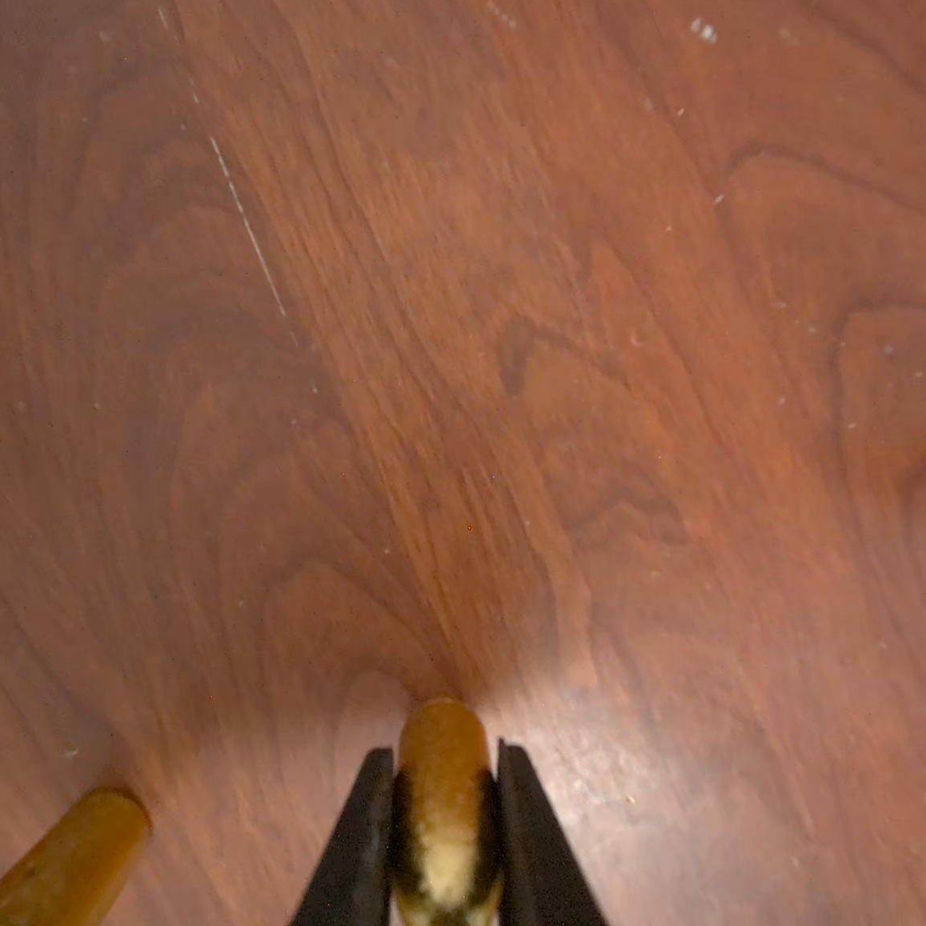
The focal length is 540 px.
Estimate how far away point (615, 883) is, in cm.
12.4
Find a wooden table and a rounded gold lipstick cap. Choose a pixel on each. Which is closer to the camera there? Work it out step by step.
Wooden table: pixel (442, 298), depth ≈ 11.7 cm
Rounded gold lipstick cap: pixel (444, 804), depth ≈ 7.7 cm
Comparison: 7.7 < 11.7
Closer to the camera: rounded gold lipstick cap
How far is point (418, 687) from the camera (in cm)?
11.9
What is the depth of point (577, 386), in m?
0.12
